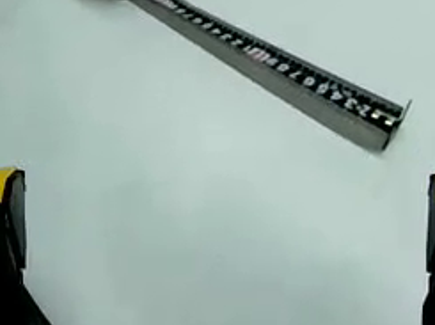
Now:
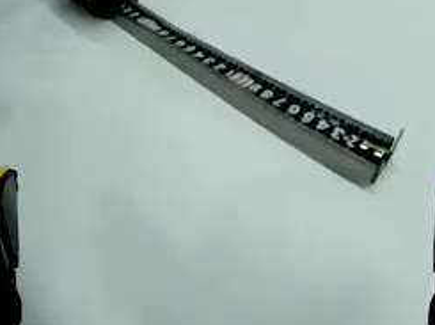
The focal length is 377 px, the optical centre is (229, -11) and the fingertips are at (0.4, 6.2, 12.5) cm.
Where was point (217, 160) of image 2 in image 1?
[237, 130]
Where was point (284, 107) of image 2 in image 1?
[300, 79]
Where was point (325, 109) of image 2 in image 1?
[338, 81]
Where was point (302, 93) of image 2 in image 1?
[316, 66]
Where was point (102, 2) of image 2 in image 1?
out of view
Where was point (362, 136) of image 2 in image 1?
[373, 106]
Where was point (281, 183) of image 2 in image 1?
[292, 155]
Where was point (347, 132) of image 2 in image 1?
[359, 102]
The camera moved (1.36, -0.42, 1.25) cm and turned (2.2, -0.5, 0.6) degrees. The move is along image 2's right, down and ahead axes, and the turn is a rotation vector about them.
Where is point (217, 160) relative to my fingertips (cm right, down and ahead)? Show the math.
Same point in image 1: (237, 130)
Lens distortion: large, but it mostly cancels out here
Without the rotation = (237, 130) rotated by (-2.2, 0.5, -0.6) degrees = (242, 147)
Disparity in x = 242 - 217 = 25 px
Pixels from centre = 242 - 229 = 13 px
Depth = (focal length * move right - pixels from centre * move ahead) / disparity = (377 * 1.36 - 13 * 1.25) / 25 = (512.72 - 16.25) / 25 = 496.47 / 25 = 19.9 cm
Right of the camera: about -0.7 cm
Down from the camera: about 9.8 cm
From the fingertips = (right, down, depth) - fingertips = (-0.7, 9.8, 19.9) - (0.4, 6.2, 12.5) = (-1.1, 3.6, 7.4) cm
Would closing now pinch that exact spot? no
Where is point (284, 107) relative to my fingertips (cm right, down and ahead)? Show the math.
Same point in image 1: (300, 79)
Lens distortion: small
Without the rotation = (300, 79) rotated by (-2.2, 0.5, -0.6) degrees = (305, 94)
Disparity in x = 305 - 284 = 21 px
Pixels from centre = 305 - 229 = 76 px
Depth = (focal length * move right - pixels from centre * move ahead) / disparity = (377 * 1.36 - 76 * 1.25) / 21 = (512.72 - 95) / 21 = 417.72 / 21 = 19.9 cm
Right of the camera: about 3.1 cm
Down from the camera: about 6.5 cm
From the fingertips = (right, down, depth) - fingertips = (3.1, 6.5, 19.9) - (0.4, 6.2, 12.5) = (2.7, 0.3, 7.4) cm
Would closing now pinch that exact spot? no
